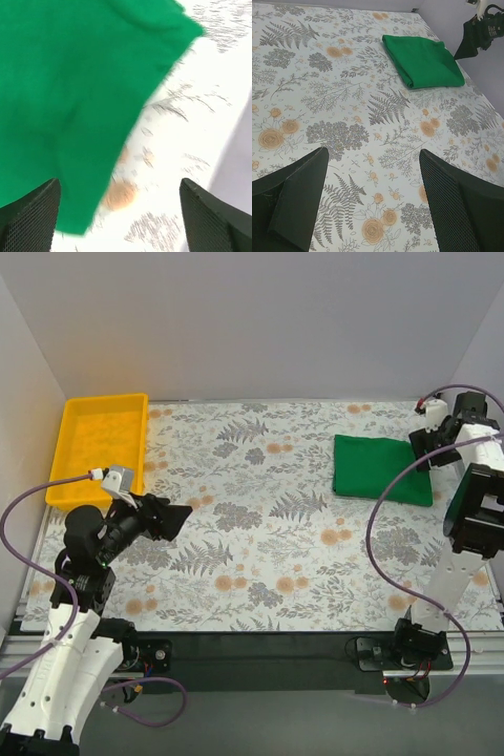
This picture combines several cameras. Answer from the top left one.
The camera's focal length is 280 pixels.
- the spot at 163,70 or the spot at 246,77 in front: spot at 163,70
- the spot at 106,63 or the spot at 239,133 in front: spot at 106,63
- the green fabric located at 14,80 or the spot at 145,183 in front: green fabric located at 14,80
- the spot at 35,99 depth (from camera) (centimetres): 19
